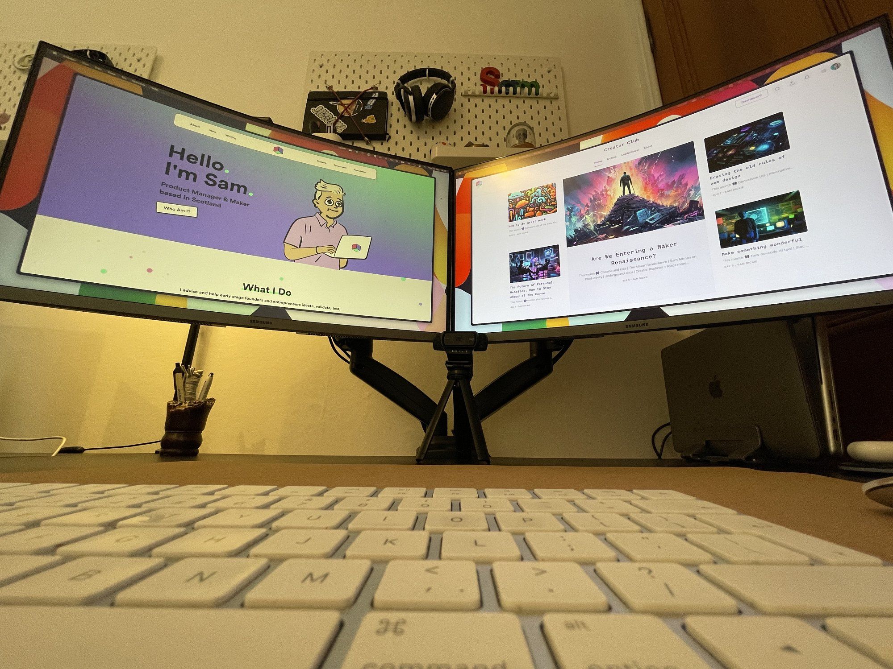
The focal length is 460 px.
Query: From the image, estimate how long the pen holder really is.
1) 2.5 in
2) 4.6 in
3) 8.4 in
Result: 2)
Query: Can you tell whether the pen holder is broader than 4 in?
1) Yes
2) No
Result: 2)
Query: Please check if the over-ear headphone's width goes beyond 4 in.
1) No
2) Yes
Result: 2)
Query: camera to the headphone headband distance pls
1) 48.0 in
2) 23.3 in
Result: 1)
